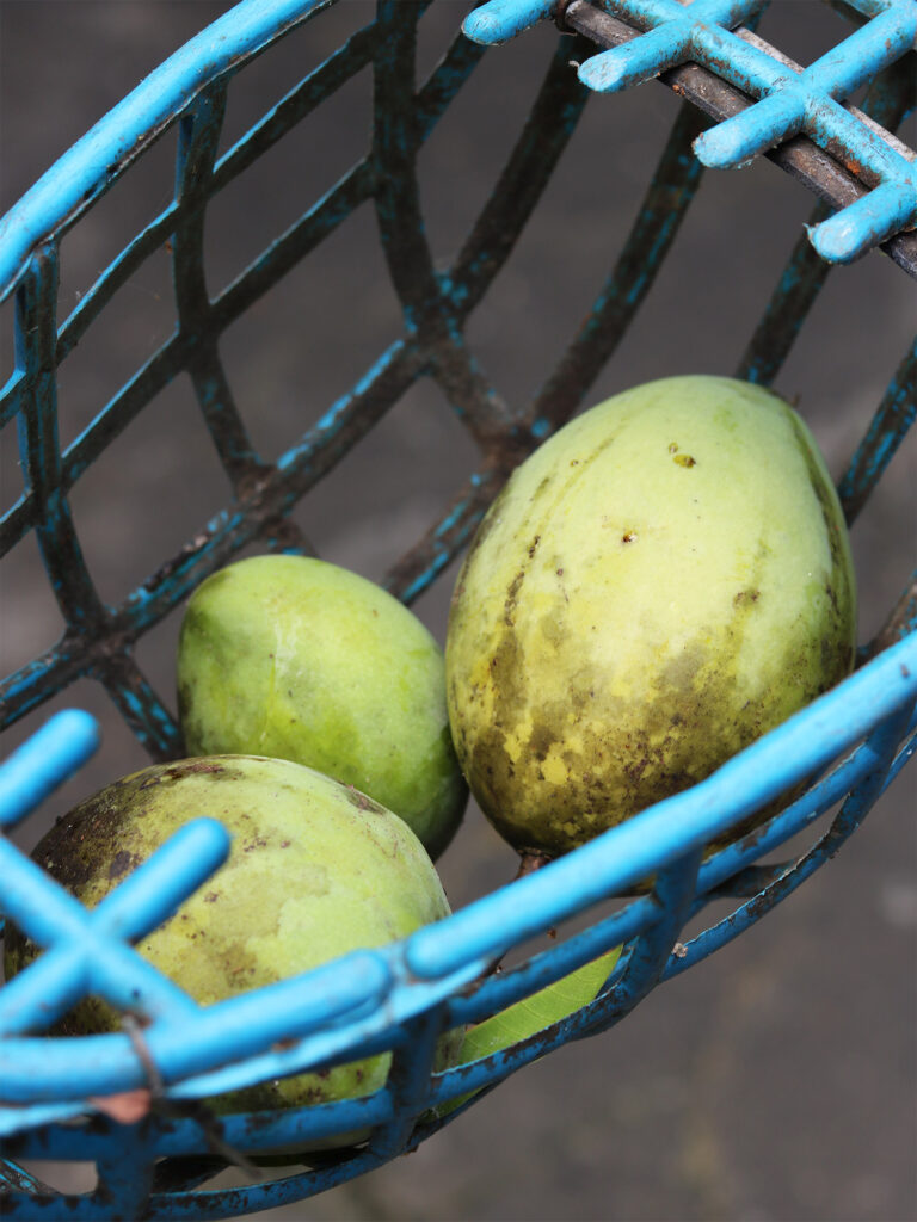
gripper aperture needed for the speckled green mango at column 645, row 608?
7.3 cm
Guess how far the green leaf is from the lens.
40.8 cm
